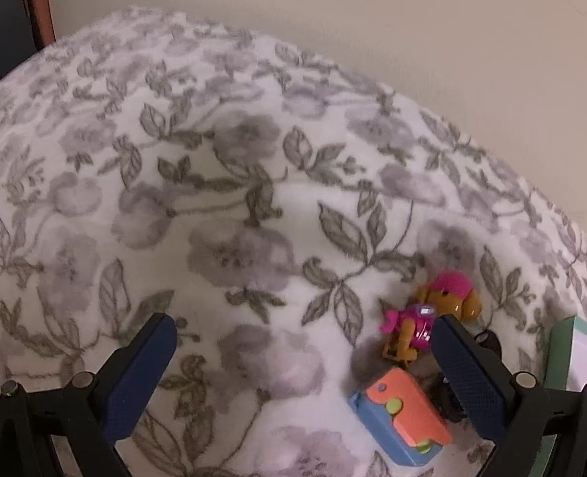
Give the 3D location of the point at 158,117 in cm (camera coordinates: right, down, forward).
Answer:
(-13.5, -11.9, 26.1)

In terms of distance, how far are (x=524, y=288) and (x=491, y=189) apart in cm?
11.5

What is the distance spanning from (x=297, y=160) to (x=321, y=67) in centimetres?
17.3

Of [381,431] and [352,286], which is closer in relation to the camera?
[381,431]

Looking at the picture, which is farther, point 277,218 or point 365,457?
point 277,218

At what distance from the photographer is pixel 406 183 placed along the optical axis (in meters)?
0.26

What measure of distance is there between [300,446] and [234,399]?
5.0 cm

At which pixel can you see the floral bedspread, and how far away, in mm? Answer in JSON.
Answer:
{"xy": [205, 198], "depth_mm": 223}

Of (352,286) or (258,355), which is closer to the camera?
(258,355)

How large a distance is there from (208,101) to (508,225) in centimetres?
33.8

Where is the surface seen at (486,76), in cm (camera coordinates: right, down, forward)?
(22.5, -18.8, 25.9)

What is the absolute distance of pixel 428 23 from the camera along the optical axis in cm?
25.7

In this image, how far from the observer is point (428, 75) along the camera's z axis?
0.30m

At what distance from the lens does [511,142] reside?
28.8 cm

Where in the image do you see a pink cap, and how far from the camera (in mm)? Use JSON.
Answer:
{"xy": [453, 283], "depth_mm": 179}

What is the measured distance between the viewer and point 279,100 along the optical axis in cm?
29.1

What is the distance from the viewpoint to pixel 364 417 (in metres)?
0.15

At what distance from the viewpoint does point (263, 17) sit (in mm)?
361

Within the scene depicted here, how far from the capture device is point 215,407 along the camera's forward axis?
155 millimetres
